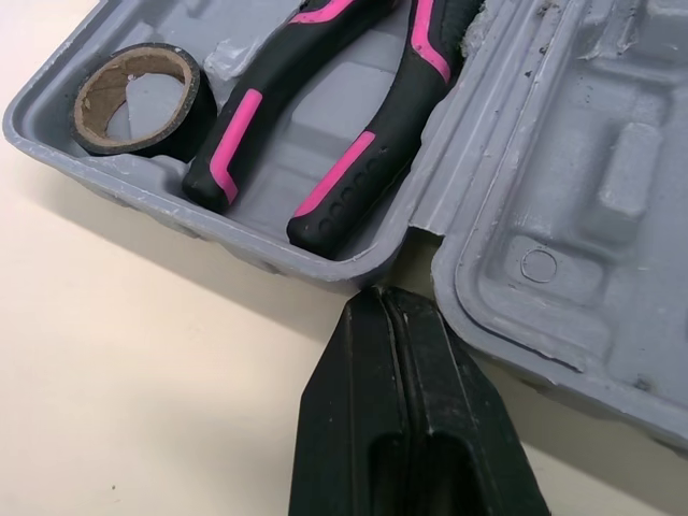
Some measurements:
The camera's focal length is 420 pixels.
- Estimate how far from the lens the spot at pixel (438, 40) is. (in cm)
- 10.6 centimeters.
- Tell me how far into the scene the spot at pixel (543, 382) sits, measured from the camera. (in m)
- 0.072 meters.
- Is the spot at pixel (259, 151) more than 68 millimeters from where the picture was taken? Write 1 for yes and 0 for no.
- 1
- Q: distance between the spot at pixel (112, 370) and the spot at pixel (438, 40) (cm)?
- 11.4 centimeters.
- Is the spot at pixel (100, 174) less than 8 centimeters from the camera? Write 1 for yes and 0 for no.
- 0
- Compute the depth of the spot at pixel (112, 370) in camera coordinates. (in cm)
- 10.2 centimeters.
